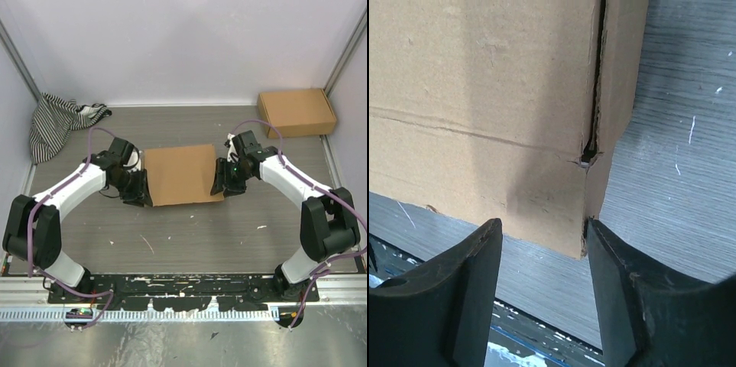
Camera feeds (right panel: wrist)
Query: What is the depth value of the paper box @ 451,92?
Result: 134 mm
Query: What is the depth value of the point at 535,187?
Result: 137 mm
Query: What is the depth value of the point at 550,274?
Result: 300 mm
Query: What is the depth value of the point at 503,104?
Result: 125 mm
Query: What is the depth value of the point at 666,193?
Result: 202 mm
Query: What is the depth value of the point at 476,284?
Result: 96 mm
